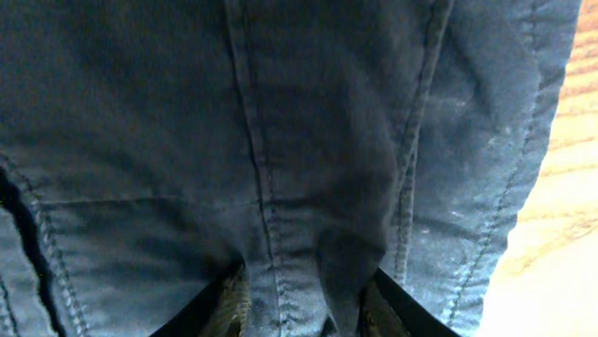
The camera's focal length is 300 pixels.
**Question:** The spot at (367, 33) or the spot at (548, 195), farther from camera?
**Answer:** spot at (548, 195)

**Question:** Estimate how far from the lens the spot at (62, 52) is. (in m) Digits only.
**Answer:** 0.065

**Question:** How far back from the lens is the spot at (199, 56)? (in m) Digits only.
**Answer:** 0.069

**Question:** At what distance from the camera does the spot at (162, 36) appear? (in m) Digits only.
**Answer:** 0.066

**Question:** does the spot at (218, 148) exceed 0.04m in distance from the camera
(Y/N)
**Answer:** Y

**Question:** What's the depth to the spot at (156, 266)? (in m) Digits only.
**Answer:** 0.085

